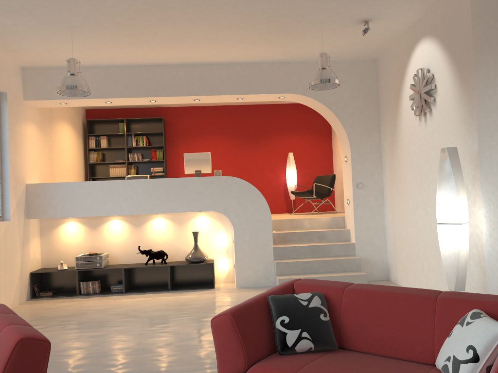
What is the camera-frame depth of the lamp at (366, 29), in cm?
533.7
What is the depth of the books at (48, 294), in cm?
668.4
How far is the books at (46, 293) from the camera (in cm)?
668.4
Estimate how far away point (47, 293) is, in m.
6.677
